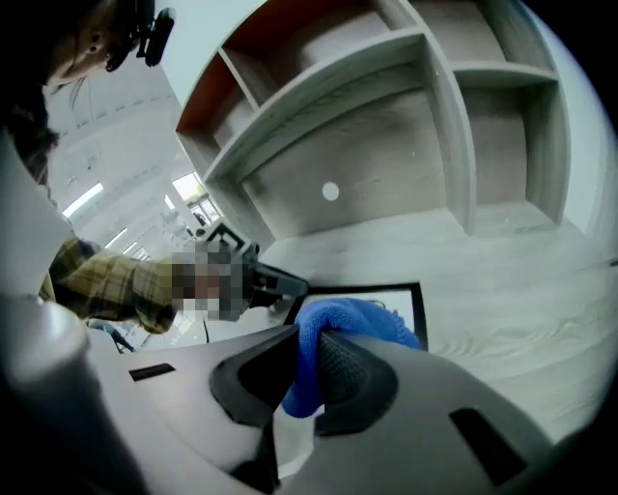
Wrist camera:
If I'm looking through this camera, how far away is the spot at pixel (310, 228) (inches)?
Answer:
Approximately 20.3 inches
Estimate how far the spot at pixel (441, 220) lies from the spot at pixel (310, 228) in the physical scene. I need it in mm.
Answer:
Approximately 390 millimeters
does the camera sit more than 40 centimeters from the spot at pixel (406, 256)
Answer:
No
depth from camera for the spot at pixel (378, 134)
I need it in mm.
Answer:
Approximately 260 millimeters
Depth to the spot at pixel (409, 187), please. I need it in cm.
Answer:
Approximately 30.0 centimeters
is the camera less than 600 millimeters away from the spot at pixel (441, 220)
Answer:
Yes
